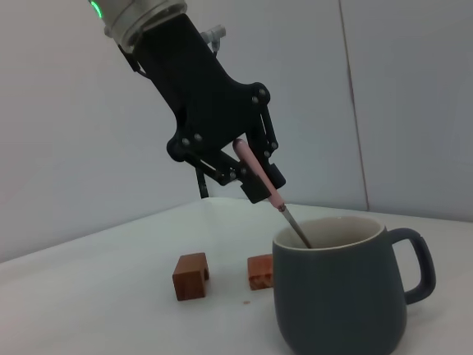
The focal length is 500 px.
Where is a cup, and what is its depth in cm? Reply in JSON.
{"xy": [341, 305], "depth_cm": 33.3}
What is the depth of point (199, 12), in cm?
87.6
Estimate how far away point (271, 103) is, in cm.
80.0
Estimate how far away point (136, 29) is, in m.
0.362
